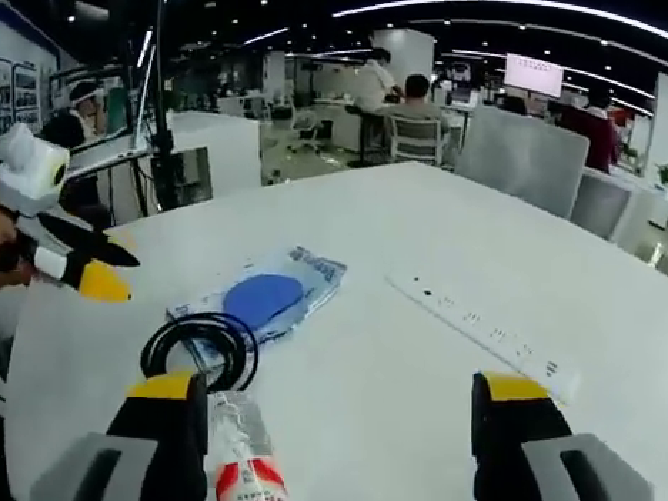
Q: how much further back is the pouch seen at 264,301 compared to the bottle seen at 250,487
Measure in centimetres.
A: 22.3 cm.
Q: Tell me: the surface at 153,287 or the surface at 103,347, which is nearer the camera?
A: The surface at 103,347.
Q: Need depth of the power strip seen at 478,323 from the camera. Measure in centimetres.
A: 35.7 cm.
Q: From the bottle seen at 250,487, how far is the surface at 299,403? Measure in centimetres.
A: 12.1 cm.
